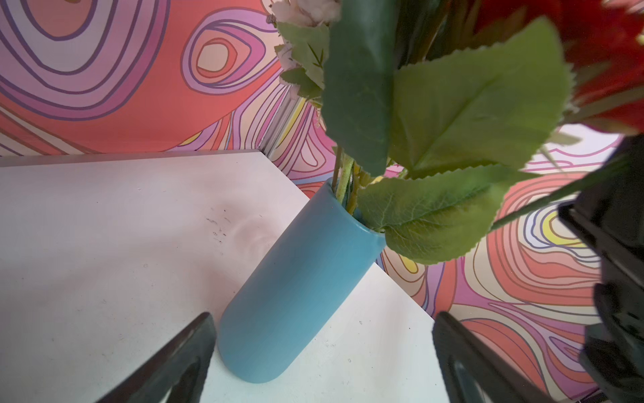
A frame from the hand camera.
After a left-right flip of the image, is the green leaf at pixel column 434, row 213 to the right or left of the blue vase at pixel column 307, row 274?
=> left
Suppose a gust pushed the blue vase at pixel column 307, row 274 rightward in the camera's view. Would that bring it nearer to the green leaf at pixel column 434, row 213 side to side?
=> yes
